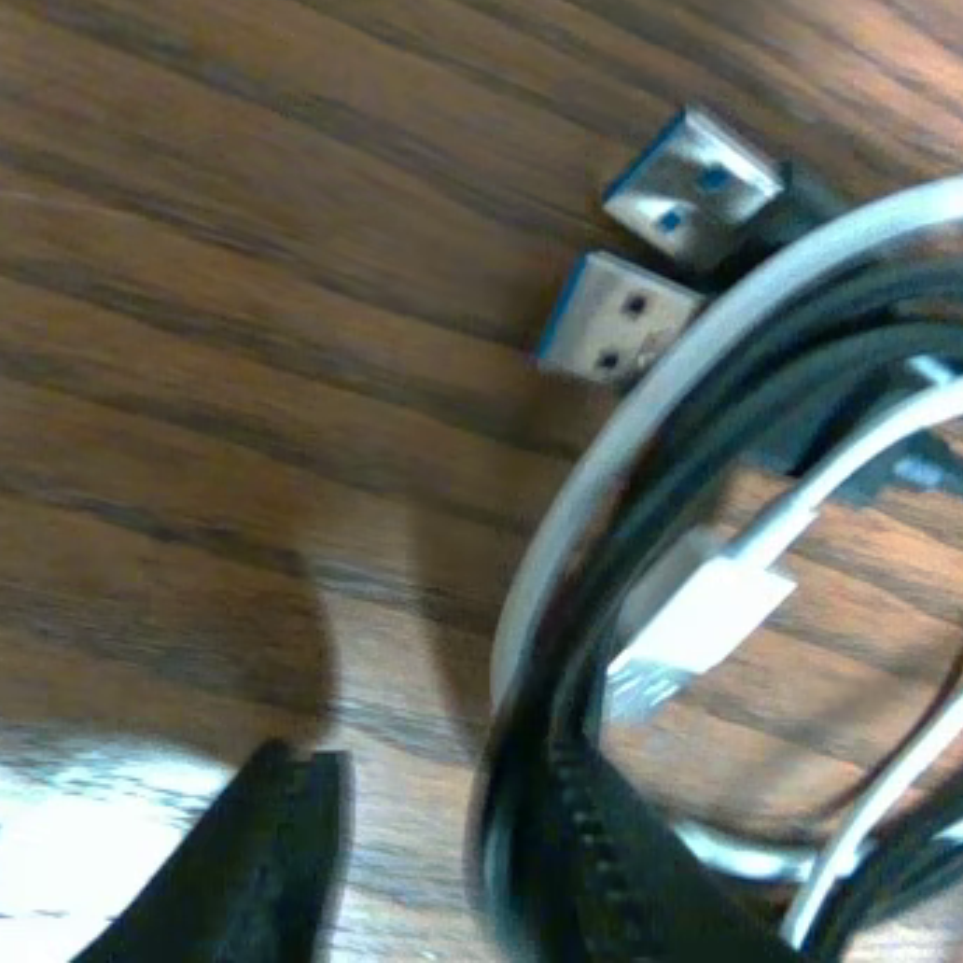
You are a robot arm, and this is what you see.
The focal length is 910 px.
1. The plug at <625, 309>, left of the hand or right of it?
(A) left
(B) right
B
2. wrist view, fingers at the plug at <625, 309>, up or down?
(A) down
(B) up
B
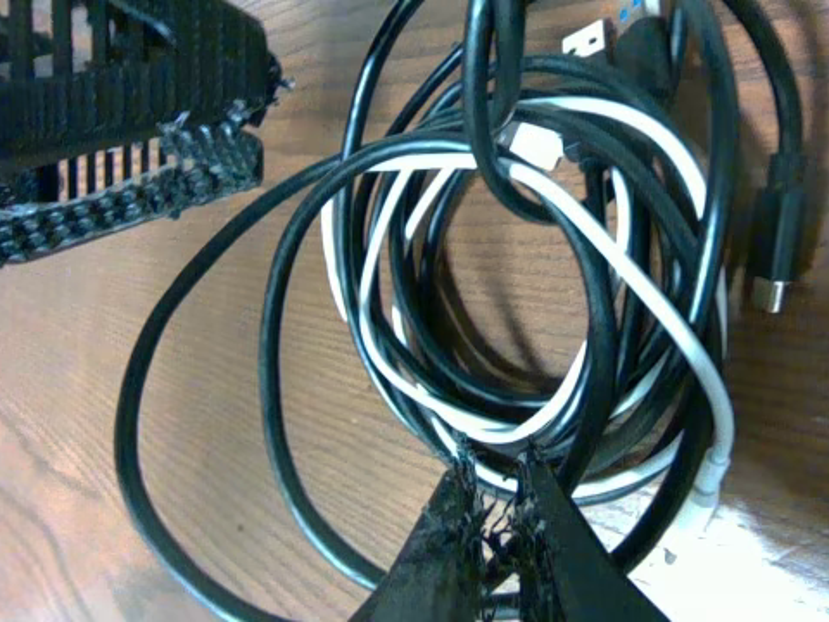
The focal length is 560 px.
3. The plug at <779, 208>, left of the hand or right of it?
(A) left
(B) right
B
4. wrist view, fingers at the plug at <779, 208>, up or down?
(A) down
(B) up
B
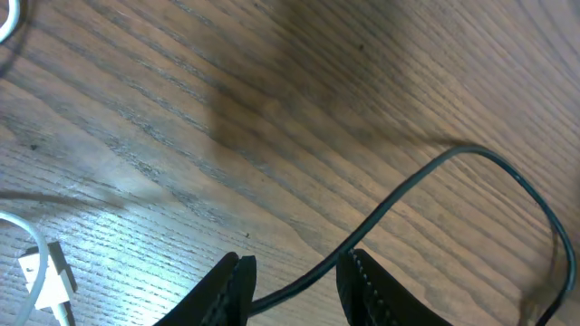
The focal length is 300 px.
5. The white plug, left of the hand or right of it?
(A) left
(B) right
A
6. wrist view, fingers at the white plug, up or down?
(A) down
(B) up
A
